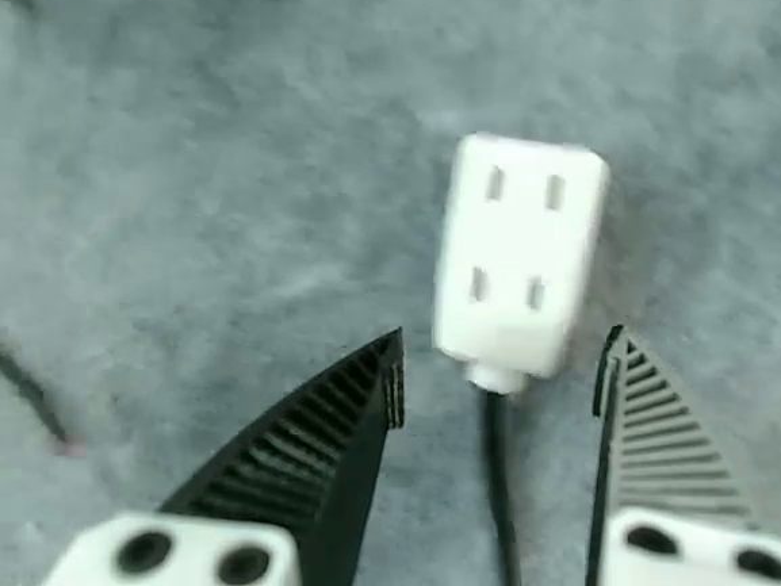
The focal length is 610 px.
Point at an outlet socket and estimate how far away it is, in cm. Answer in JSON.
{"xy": [521, 255], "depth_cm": 12.5}
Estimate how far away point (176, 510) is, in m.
0.080
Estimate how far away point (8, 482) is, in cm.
19.1
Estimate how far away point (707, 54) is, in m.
0.129
